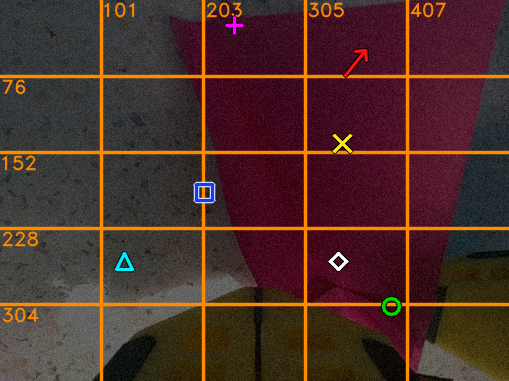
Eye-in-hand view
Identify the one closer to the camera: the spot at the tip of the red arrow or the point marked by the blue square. the spot at the tip of the red arrow
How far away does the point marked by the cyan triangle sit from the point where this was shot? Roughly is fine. 108 millimetres
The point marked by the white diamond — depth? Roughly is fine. 121 millimetres
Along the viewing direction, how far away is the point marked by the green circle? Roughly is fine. 122 millimetres
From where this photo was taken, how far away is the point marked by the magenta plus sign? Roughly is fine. 97 millimetres
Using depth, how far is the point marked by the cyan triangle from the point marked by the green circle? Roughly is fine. 103 millimetres
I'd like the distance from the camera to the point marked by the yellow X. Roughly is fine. 102 millimetres
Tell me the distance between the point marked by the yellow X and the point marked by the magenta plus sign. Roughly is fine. 51 millimetres
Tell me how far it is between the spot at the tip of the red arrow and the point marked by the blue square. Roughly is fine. 69 millimetres
